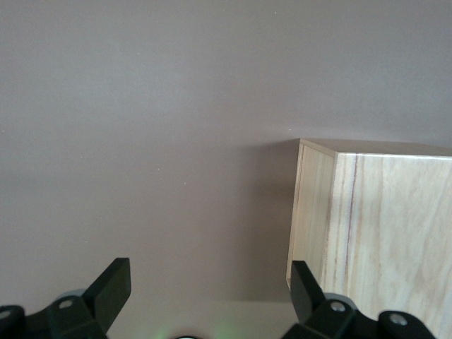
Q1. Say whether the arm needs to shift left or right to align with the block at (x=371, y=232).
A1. For the block at (x=371, y=232), it's right.

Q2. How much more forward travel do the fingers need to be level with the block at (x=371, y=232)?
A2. Looks like 251 mm.

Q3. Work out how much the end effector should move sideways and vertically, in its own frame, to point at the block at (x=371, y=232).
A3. It's 230 mm right and 52 mm down in the gripper's frame.

